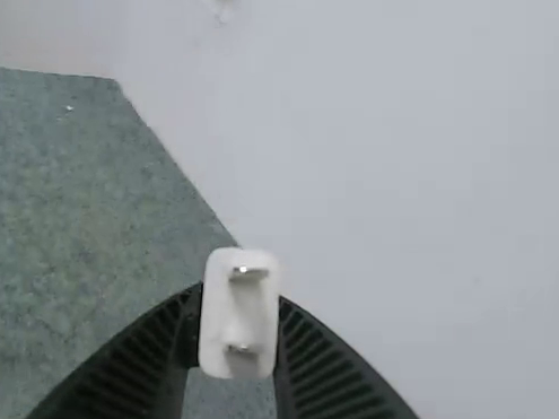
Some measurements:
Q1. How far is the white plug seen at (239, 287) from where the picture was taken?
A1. 12.1 cm or so.

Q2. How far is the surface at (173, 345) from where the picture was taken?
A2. 10.1 cm or so.

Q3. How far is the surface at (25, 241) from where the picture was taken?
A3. 42.7 cm or so.

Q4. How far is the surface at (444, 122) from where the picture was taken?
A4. 46.2 cm or so.

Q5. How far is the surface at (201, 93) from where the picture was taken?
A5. 61.7 cm or so.

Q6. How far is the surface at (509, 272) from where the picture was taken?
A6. 43.3 cm or so.

